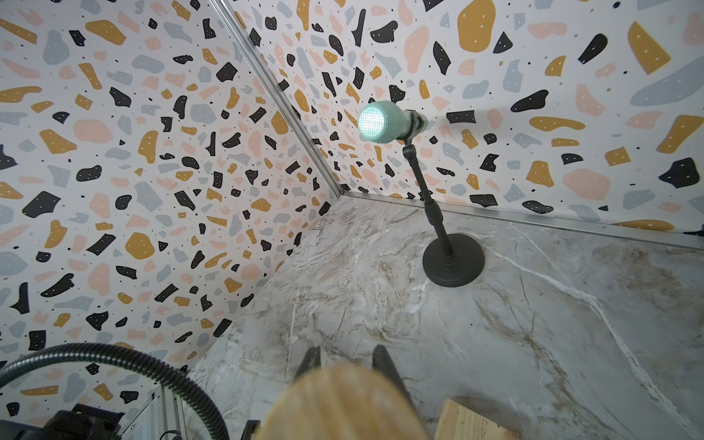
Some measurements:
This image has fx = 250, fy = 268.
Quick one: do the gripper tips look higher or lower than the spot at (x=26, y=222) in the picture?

lower

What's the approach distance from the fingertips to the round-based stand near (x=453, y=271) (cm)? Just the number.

31.3

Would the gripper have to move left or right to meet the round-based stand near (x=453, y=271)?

right

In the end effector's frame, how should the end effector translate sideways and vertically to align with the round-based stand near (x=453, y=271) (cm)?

19.7 right, 20.2 down

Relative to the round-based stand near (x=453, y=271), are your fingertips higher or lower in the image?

lower

